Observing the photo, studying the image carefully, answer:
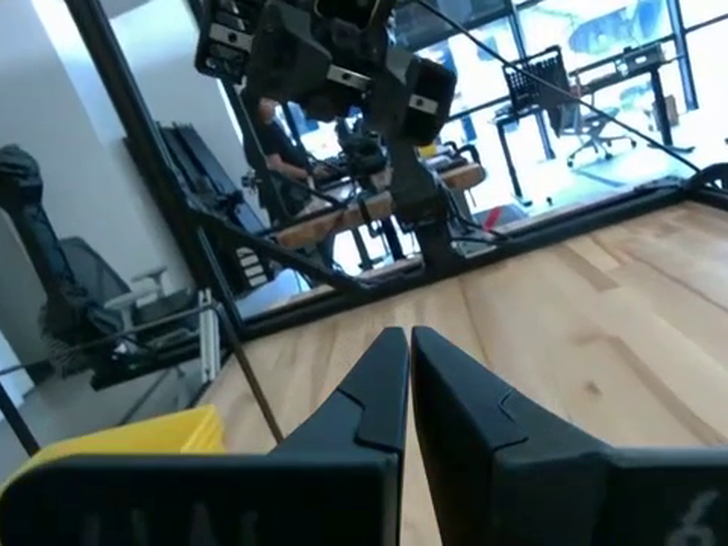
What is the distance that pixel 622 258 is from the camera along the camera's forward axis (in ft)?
1.88

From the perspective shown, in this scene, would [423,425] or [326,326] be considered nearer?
[423,425]

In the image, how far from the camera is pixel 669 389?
0.35 meters

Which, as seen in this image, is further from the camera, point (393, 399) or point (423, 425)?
point (423, 425)

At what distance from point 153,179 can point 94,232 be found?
3587 mm

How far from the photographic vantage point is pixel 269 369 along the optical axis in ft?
2.26

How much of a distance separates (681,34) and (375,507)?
4.18 m

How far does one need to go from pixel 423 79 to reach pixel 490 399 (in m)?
0.34

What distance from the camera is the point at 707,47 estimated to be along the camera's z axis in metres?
3.26

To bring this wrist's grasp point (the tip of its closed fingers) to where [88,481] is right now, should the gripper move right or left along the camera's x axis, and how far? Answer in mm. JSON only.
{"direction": "left", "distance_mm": 32}

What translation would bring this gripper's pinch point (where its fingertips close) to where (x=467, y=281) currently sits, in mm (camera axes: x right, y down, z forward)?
(137, -7, 595)

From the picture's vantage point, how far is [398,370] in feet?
0.27

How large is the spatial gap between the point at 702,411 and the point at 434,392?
1.062 ft

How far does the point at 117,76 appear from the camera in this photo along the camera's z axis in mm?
696

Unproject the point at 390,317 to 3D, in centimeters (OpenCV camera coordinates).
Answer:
(3.8, 6.4, 70.0)

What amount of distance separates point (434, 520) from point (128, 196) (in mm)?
4014

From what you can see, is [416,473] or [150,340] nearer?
[416,473]

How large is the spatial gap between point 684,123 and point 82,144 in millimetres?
4402

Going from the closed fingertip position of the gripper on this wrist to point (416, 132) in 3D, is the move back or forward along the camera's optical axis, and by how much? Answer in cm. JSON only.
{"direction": "forward", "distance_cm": 27.0}

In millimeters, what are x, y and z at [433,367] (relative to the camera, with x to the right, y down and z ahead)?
(12, 16, 85)

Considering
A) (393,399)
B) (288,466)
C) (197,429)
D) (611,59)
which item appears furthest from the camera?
(611,59)

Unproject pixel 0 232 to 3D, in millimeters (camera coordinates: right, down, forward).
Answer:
(-2706, -300, 3679)

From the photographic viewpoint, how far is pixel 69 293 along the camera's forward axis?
87.6cm

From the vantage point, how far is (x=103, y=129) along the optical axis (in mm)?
3709

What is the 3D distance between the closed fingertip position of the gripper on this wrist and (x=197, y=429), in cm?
25.4

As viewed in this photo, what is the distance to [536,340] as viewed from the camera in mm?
476

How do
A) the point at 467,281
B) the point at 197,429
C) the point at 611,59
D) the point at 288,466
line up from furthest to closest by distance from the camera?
1. the point at 611,59
2. the point at 467,281
3. the point at 197,429
4. the point at 288,466
